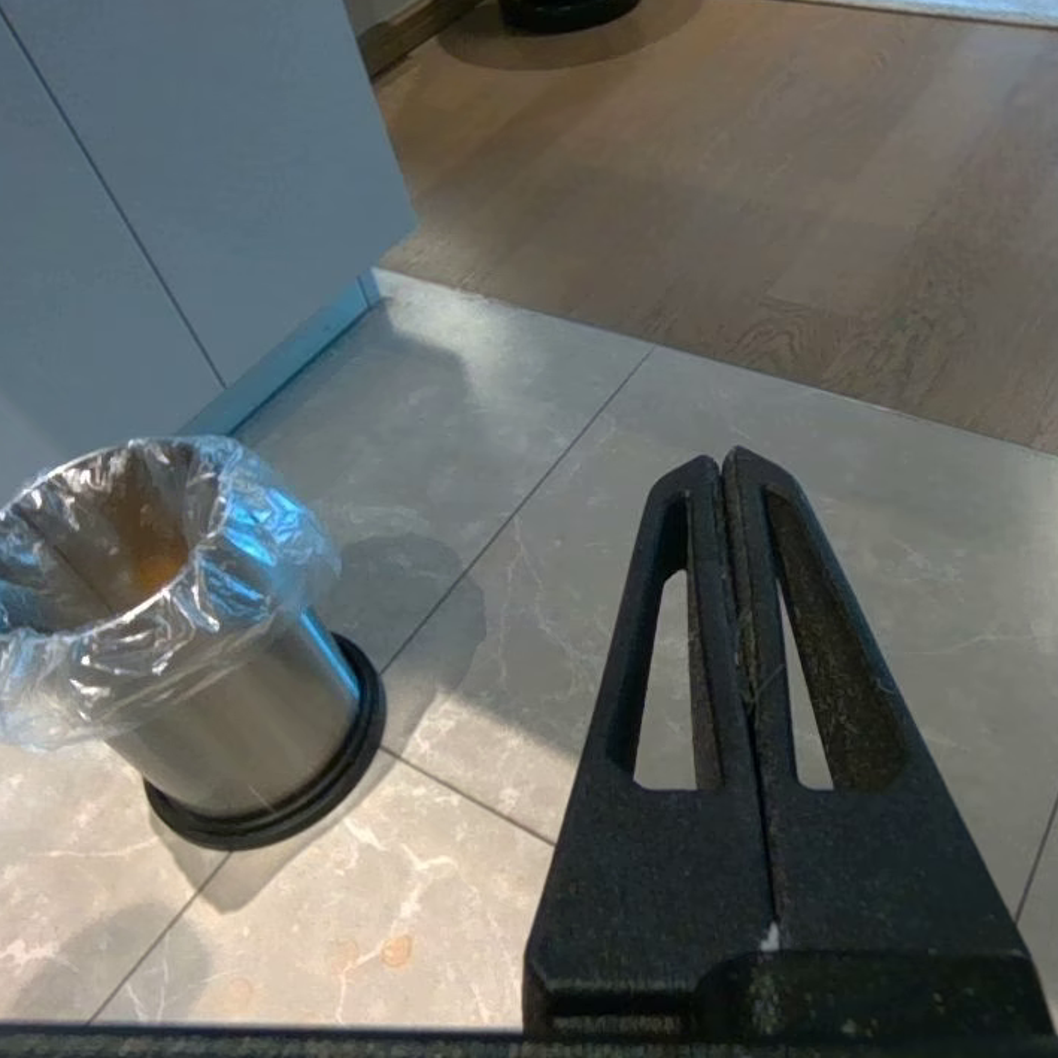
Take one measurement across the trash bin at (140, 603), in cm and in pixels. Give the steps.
Actual span ≈ 34.3 cm
Edge pixels: (88, 455), (228, 850)
Apparent span = √((228 - 88)² + (850 - 455)²) = 419 px
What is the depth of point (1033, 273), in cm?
117.0
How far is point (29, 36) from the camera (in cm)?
79.3
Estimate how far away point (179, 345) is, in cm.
100.2
